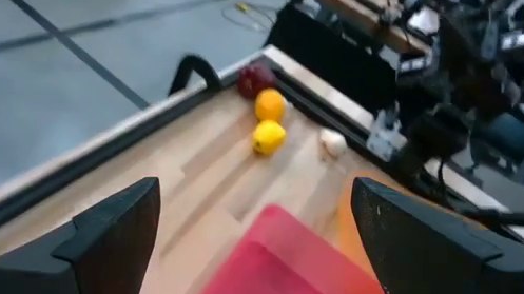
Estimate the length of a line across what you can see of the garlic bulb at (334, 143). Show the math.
Real size ≈ 6.4 cm
Endpoints: (322, 128), (343, 154)
Size in pixels = √((343 − 322)² + (154 − 128)²) = 33 px
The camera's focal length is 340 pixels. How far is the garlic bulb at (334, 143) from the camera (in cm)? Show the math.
Distance = focal length × real size ÷ size in pixels = 340 × 6.4 ÷ 33 = 65.9 cm
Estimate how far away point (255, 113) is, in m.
0.656
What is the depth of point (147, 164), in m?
0.475
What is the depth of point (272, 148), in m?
0.570
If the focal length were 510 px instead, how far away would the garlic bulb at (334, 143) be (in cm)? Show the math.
Distance = focal length × real size ÷ size in pixels = 510 × 6.4 ÷ 33 = 98.9 cm
